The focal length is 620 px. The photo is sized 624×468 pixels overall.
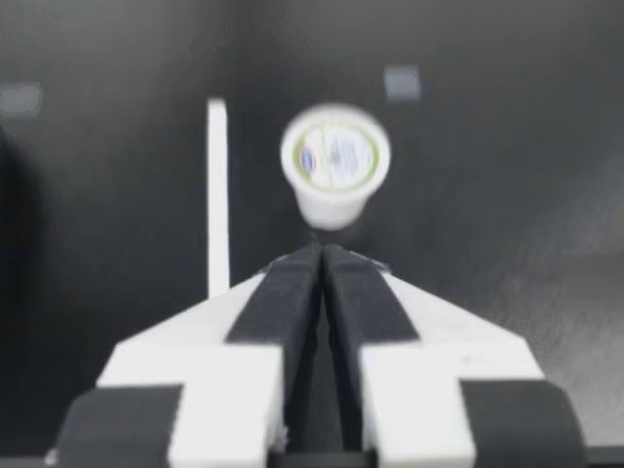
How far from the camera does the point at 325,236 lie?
30.5cm

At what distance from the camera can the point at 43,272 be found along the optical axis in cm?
29.2

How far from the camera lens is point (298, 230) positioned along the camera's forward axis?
0.306 metres

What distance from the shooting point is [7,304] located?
0.936 ft

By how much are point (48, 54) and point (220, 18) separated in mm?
100

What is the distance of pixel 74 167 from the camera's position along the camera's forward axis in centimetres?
31.8

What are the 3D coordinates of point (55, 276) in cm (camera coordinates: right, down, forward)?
(-13.0, 2.2, 29.2)

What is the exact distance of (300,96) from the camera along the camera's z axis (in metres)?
0.345

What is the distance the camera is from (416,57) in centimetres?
36.2

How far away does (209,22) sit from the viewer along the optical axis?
369 mm

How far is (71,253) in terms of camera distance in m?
0.297

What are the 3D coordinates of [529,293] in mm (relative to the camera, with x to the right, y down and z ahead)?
(95, 30, 298)

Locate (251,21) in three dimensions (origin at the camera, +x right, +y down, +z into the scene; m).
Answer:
(-0.048, -0.124, 0.370)

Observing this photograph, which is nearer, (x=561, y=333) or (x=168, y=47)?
(x=561, y=333)

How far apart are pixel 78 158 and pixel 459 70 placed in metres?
0.215

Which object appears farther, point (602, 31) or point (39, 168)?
point (602, 31)

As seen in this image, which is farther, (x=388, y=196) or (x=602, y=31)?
(x=602, y=31)

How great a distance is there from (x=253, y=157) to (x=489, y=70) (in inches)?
5.77

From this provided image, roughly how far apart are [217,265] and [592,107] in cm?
22.4

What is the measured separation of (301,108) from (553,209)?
0.143 m

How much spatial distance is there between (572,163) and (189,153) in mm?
202
